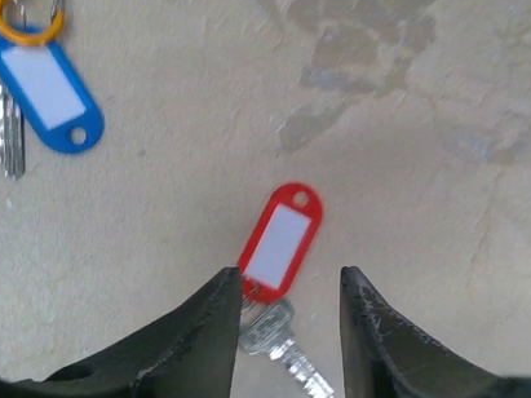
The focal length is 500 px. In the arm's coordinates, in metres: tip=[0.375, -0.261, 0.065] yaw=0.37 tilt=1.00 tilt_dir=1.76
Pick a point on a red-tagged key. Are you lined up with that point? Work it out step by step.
Red-tagged key: at (281, 239)
Where the gripper would land if lowered straight down: (262, 277)
Gap right in the picture: about 0.007 m
Gap up in the picture: about 0.015 m
Picture right, in the arm's axes = (cos(yaw), sin(yaw)) = (cos(0.37), sin(0.37)) = (0.932, 0.362)
Picture up, in the arm's axes = (-sin(yaw), cos(yaw)) = (-0.362, 0.932)
Move = gap right * picture right + gap up * picture up = 0.007 * (0.932, 0.362) + 0.015 * (-0.362, 0.932) = (0.001, 0.017) m
New position = tip + move = (0.375, -0.261) + (0.001, 0.017) = (0.376, -0.244) m
Length of the move = sqrt(0.001^2 + 0.017^2) = 0.017 m
Lined up (within 0.02 m)? 0.017 < 0.02, so yes
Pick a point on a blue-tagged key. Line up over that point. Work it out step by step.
Blue-tagged key: at (45, 87)
Where the gripper would land if lowered straight down: (262, 277)
Gap right in the picture: about -0.079 m
Gap up in the picture: about 0.066 m
Picture right, in the arm's axes = (cos(yaw), sin(yaw)) = (cos(0.37), sin(0.37)) = (0.932, 0.362)
Picture up, in the arm's axes = (-sin(yaw), cos(yaw)) = (-0.362, 0.932)
Move = gap right * picture right + gap up * picture up = -0.079 * (0.932, 0.362) + 0.066 * (-0.362, 0.932) = (-0.098, 0.033) m
New position = tip + move = (0.375, -0.261) + (-0.098, 0.033) = (0.277, -0.228) m
Length of the move = sqrt((-0.098)^2 + 0.033^2) = 0.103 m
Lined up already (within 0.02 m)? 0.103 >= 0.02, so no
